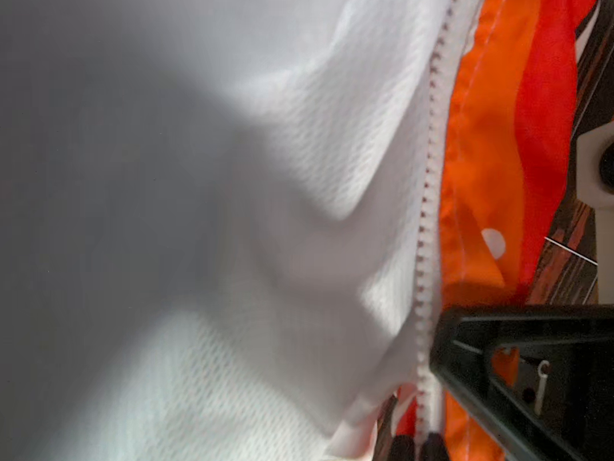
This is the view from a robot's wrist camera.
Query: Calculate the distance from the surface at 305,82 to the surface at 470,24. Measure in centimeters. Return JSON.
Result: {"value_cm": 3.5}
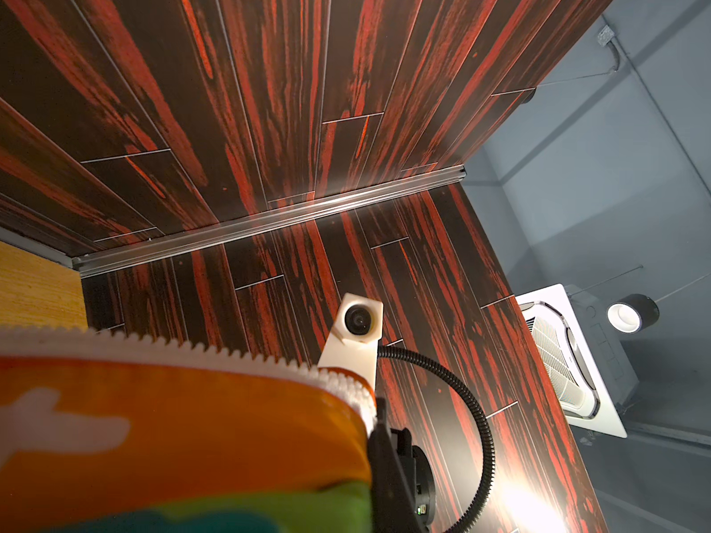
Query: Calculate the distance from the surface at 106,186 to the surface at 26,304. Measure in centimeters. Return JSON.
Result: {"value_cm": 19.8}
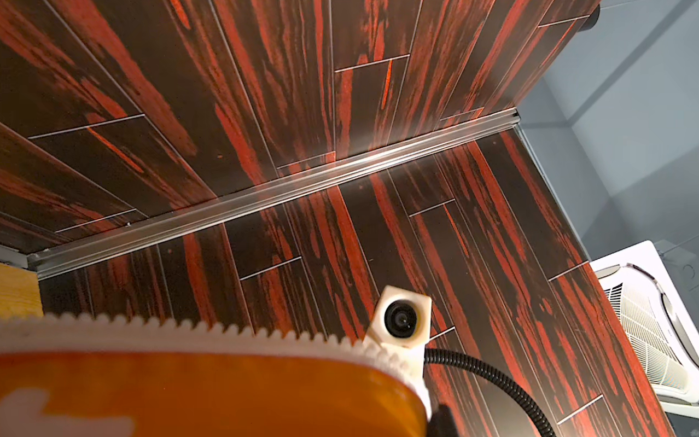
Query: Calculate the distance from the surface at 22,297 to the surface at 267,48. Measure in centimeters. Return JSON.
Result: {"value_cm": 49.5}
